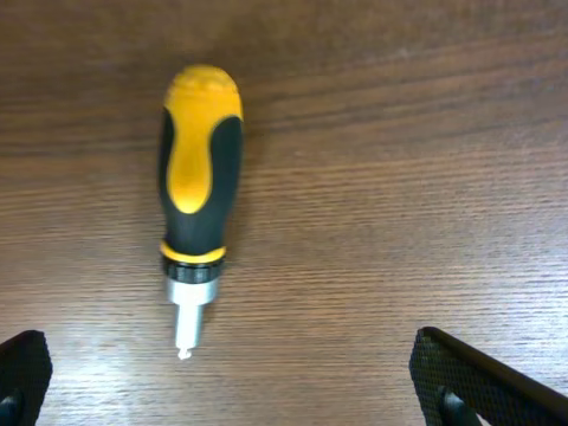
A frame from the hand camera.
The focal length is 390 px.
> what move, relative to the hand itself, reaches the yellow-black screwdriver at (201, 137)
9 millimeters left / 40 millimeters up / 50 millimeters forward
